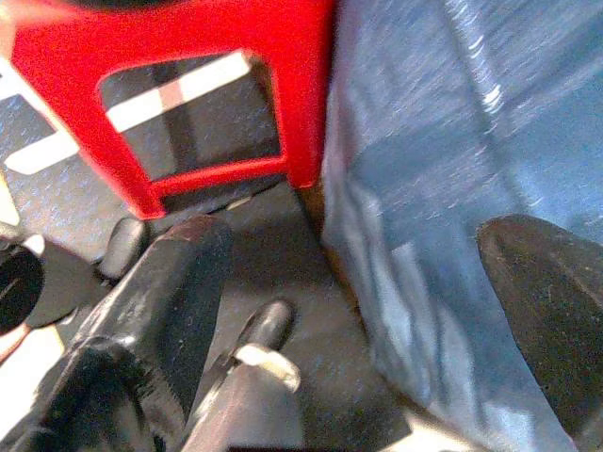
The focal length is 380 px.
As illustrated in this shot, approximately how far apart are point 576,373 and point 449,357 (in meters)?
0.263

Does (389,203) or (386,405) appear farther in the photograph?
(386,405)

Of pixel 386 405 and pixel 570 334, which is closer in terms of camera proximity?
pixel 570 334

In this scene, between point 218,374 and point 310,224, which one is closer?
point 218,374

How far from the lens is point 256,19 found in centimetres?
30.3

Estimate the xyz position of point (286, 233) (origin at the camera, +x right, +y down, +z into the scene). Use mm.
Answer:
(-25, 21, 671)

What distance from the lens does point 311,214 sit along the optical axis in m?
0.680

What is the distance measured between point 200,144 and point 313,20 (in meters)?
0.428

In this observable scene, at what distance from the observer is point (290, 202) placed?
67.8cm

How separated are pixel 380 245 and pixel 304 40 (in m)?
0.196

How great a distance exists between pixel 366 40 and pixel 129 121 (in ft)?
1.918

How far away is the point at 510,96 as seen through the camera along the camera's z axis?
165 millimetres

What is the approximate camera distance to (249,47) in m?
0.332

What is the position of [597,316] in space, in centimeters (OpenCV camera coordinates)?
(4.8, 1.6, 6.1)

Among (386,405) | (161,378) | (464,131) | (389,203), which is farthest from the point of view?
(386,405)

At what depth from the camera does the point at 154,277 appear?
0.211 ft

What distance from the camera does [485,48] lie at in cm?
16.6

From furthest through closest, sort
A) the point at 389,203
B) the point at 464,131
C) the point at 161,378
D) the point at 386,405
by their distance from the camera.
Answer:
the point at 386,405
the point at 389,203
the point at 464,131
the point at 161,378

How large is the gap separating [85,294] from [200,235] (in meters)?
0.497

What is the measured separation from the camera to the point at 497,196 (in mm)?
191

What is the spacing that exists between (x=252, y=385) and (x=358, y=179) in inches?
7.34

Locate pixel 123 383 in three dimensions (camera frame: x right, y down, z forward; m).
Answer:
(-0.027, 0.024, 0.057)

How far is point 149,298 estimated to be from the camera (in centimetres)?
6.1
